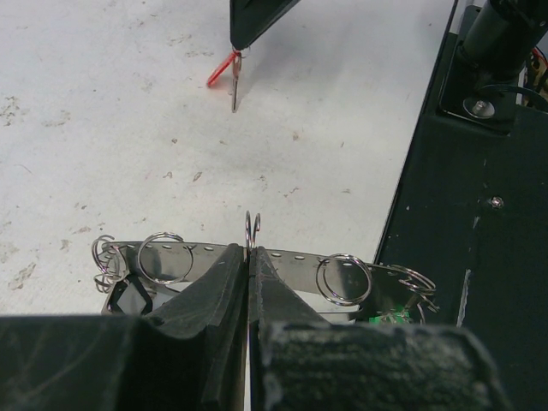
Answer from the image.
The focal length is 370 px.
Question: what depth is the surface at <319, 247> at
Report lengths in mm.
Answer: about 284 mm

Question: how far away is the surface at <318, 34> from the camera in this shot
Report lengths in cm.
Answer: about 41.9 cm

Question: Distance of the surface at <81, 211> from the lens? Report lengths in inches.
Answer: about 11.2 in

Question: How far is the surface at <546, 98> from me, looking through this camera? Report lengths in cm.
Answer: about 39.4 cm

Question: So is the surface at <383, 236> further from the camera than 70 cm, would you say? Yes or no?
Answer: no

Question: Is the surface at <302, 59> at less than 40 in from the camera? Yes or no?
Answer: yes

